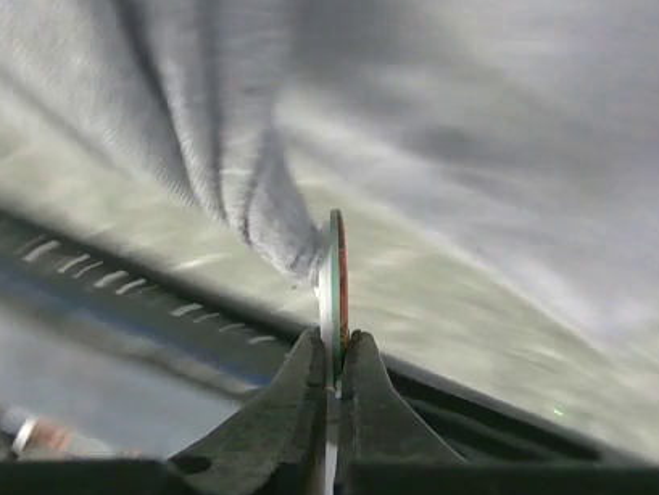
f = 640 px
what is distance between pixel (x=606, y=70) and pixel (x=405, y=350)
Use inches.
about 6.9in
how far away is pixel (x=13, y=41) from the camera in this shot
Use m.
about 0.205m
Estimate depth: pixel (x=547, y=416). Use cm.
about 29.9cm
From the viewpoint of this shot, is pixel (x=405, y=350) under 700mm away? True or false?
true
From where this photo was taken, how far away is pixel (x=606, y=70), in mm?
about 142mm
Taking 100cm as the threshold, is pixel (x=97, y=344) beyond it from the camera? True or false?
false
